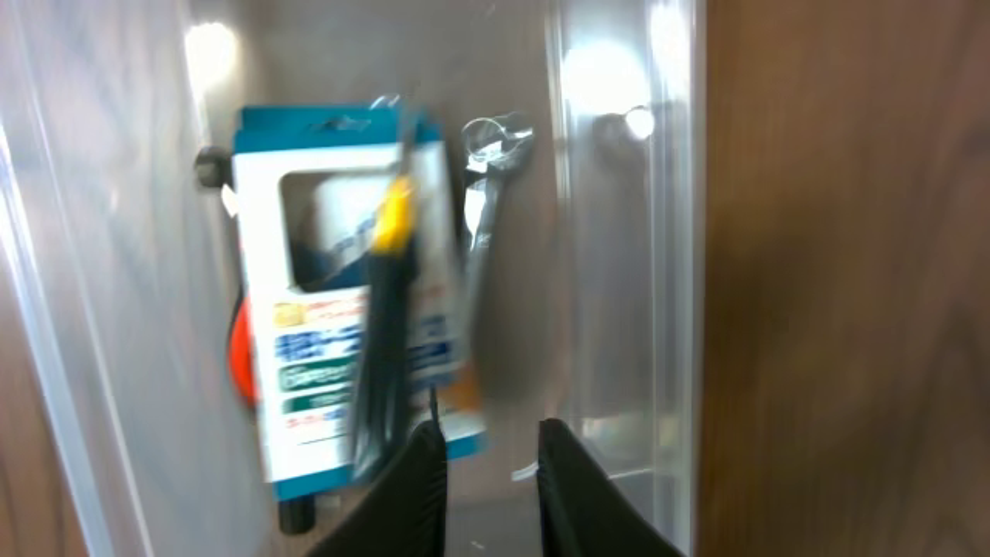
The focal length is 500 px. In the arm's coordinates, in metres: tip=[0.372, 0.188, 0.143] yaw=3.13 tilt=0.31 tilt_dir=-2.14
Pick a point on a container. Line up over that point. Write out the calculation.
Container: at (132, 76)
Where the gripper would land: (446, 320)
Gap right in the image ≈ -0.128 m
Gap up in the image ≈ 0.098 m
Image right, in the arm's axes = (cos(yaw), sin(yaw)) = (cos(3.13), sin(3.13)) = (-1.000, 0.012)
Image up, in the arm's axes = (-sin(yaw), cos(yaw)) = (-0.012, -1.000)
Move = gap right × image right + gap up × image up = -0.128 × (-1.000, 0.012) + 0.098 × (-0.012, -1.000) = (0.127, -0.100) m
Target = tip + move = (0.372, 0.188) + (0.127, -0.100) = (0.499, 0.088) m
Length of the move = √(0.127² + (-0.100)²) = 0.162 m
Lined up before moving (within 0.02 m)? 0.162 ≥ 0.02, so no
